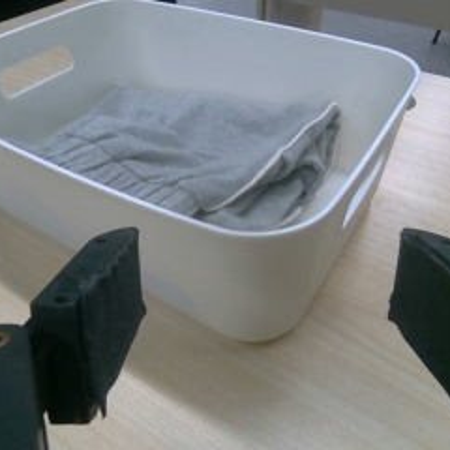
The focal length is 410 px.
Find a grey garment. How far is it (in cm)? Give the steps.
Position in the image: (199, 156)
Edges: (31, 146), (328, 170)
Apparent size = √((328 - 31)² + (170 - 146)²) = 298 px
Real size ≈ 19.6 cm
Depth = focal length · real size / apparent size = 410 · 19.6 / 298 = 27.0 cm
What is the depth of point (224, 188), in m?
0.234
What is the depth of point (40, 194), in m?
0.217
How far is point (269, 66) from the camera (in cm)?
31.9
